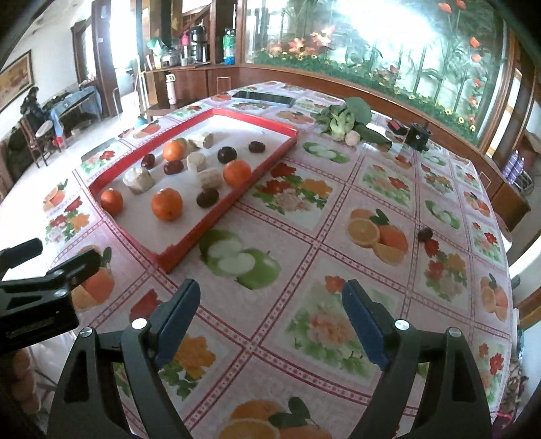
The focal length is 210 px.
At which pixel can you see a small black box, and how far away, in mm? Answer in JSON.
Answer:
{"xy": [418, 137], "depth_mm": 393}

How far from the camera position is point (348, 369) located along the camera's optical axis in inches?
5.32

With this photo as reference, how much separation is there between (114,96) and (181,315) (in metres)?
2.551

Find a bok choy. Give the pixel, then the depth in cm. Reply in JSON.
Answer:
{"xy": [342, 118], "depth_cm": 37.0}

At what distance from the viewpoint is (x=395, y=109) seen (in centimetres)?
91.8

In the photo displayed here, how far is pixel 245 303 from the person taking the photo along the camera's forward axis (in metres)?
0.171

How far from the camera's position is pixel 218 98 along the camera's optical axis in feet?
1.603

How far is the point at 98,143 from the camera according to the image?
1820 mm

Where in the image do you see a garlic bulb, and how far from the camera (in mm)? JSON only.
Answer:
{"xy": [352, 137], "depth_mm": 347}

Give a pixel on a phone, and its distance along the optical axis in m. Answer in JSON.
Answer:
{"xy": [264, 98], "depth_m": 0.491}

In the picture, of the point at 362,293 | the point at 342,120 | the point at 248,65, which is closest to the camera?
the point at 362,293

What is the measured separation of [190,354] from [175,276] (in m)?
0.076

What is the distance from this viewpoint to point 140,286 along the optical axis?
167 millimetres

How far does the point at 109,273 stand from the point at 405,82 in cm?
151.0

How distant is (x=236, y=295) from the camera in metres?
0.175

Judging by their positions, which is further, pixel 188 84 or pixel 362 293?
pixel 188 84

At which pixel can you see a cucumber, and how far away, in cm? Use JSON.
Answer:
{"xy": [374, 135], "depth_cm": 39.4}

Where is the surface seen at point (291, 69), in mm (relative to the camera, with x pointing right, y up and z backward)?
(150, 1018, -1076)

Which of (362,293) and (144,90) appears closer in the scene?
(362,293)

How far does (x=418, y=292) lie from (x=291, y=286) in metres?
0.149

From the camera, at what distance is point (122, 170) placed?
0.261 meters

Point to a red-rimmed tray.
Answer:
(189, 223)

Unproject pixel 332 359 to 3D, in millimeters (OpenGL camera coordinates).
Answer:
(54, -112, -142)
